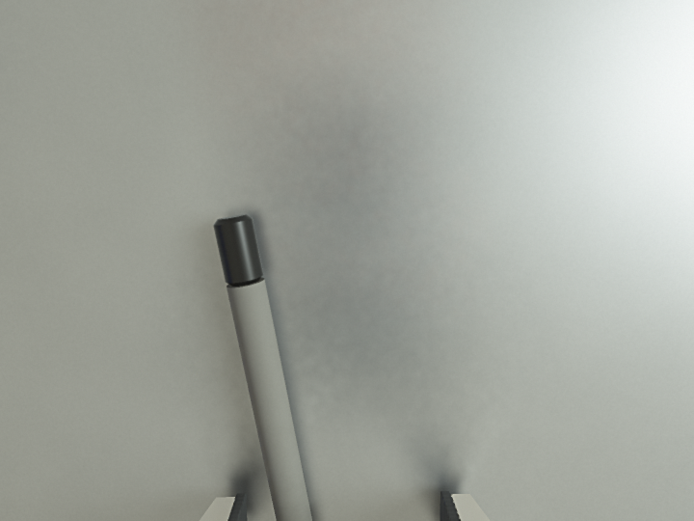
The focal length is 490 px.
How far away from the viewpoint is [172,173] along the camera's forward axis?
101 millimetres

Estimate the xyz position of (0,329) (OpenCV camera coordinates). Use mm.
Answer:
(-77, 15, 108)

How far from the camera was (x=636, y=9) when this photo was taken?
9.5cm

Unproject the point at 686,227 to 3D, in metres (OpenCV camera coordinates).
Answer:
(0.071, -0.007, 0.103)

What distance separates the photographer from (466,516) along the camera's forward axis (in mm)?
103

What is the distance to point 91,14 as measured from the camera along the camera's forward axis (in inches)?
3.78

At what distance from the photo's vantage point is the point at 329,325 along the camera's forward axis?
107 mm

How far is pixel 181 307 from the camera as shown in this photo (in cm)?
10.7

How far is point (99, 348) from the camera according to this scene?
10.9 centimetres

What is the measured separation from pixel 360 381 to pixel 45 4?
0.100m

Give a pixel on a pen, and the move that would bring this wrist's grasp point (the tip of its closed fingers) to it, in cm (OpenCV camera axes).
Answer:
(262, 366), offset (-1.7, -3.7, -1.2)

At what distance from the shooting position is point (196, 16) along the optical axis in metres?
0.096

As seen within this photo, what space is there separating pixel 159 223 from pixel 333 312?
0.041m
